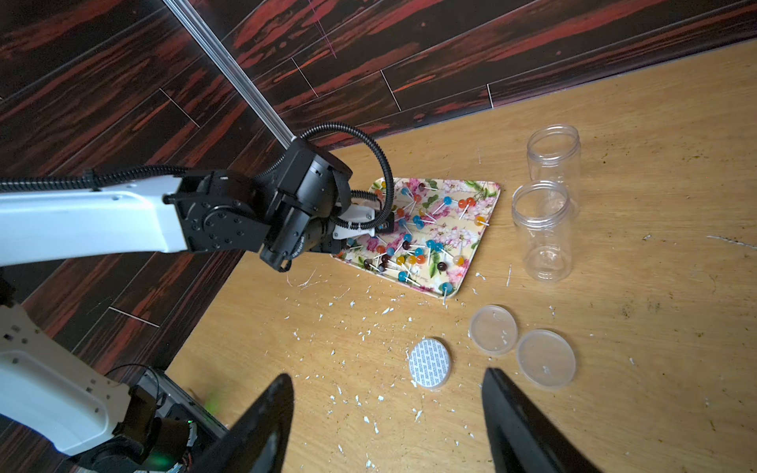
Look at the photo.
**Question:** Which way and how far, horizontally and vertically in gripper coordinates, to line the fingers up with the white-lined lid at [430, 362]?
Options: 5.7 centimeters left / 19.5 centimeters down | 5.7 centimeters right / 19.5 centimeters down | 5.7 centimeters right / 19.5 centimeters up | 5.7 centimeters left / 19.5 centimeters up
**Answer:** 5.7 centimeters right / 19.5 centimeters down

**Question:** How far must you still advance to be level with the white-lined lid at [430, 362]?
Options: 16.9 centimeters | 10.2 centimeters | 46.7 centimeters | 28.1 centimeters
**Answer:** 16.9 centimeters

